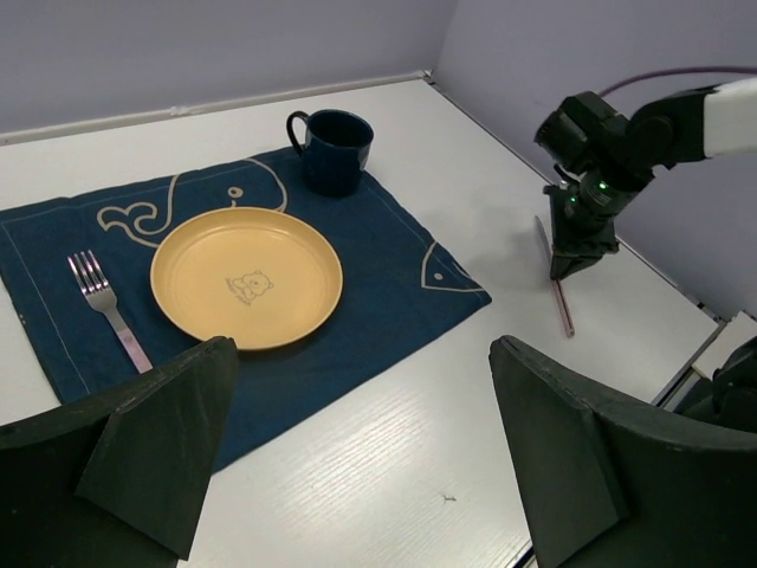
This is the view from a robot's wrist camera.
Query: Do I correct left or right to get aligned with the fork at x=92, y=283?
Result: Left
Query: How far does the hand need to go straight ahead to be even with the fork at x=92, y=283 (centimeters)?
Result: Around 21.8 centimeters
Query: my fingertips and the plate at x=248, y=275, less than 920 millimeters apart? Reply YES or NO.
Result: YES
